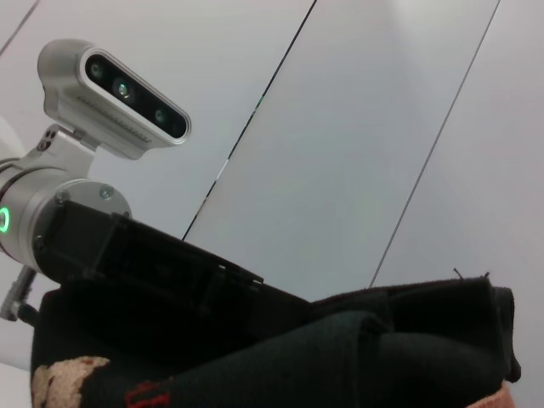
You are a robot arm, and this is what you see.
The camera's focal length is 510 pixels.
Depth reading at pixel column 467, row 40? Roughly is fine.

Roughly 31in.

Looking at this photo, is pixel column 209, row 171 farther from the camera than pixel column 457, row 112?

Yes.

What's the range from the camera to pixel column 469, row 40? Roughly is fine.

31in or so.

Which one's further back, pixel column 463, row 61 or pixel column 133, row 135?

My answer is pixel column 463, row 61.

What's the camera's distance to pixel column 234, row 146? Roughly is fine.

39in, roughly.

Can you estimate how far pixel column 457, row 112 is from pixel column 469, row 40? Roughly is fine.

About 5in apart.

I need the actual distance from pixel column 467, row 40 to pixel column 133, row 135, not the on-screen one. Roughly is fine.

About 25in.

